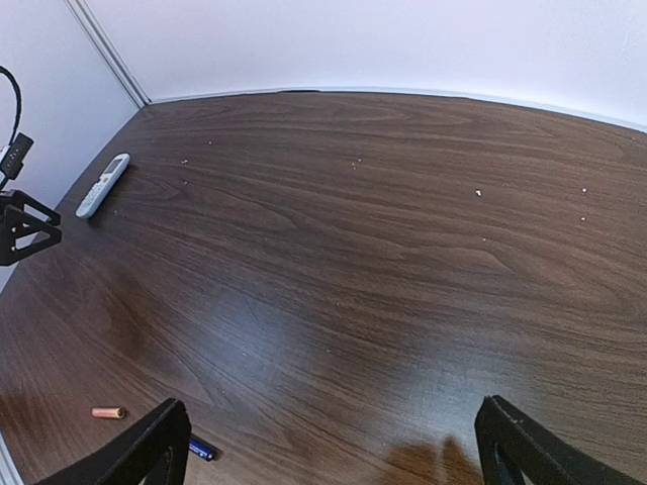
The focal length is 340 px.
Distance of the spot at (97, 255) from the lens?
426 millimetres
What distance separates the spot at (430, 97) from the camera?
413 millimetres
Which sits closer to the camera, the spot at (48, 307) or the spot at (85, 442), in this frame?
the spot at (85, 442)
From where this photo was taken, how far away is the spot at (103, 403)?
283 millimetres
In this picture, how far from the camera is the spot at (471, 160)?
332 millimetres
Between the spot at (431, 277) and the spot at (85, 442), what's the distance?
392 millimetres
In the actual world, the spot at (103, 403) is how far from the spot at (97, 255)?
232 millimetres
